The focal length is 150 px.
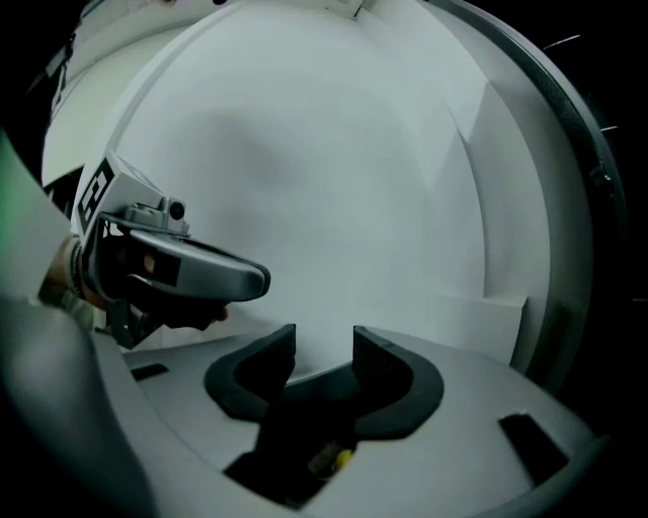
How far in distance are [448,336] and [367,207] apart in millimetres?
436

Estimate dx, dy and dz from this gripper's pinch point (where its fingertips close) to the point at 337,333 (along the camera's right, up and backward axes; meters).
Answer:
(0.036, -0.112, -0.186)

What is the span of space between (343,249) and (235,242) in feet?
0.67

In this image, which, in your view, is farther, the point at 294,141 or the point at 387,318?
the point at 387,318

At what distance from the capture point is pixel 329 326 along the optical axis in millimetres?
288

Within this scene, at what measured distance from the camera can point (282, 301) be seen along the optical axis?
261 millimetres

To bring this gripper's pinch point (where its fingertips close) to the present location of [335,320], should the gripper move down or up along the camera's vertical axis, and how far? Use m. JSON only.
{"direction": "down", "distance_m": 0.082}

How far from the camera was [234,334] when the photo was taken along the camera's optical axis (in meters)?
0.23

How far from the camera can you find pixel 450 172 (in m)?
0.33

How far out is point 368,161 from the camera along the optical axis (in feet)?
1.11

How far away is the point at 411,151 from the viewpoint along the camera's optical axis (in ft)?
1.30

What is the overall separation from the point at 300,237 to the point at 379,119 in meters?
0.43

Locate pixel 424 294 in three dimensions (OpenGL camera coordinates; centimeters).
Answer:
(29.6, -12.2, -39.1)

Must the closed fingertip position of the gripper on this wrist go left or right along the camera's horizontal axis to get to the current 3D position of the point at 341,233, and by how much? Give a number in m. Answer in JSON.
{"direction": "right", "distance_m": 0.044}

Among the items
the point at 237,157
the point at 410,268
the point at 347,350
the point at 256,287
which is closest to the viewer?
the point at 256,287

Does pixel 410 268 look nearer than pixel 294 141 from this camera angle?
No

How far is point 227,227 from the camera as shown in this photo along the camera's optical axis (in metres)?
0.23

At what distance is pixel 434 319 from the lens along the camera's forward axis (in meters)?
0.39

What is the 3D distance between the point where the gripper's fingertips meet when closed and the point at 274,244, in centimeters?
18.7

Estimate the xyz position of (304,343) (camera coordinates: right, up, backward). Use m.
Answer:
(-0.037, -0.175, -0.270)

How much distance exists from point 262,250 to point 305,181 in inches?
6.15

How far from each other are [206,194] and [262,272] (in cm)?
23.3

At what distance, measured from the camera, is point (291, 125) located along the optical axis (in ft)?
0.90

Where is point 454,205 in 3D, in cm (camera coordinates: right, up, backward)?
(36.1, 13.1, -33.7)

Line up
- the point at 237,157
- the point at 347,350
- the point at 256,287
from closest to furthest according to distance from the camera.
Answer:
the point at 256,287, the point at 237,157, the point at 347,350

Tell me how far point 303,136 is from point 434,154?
40.2cm

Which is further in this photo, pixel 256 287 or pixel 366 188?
pixel 366 188
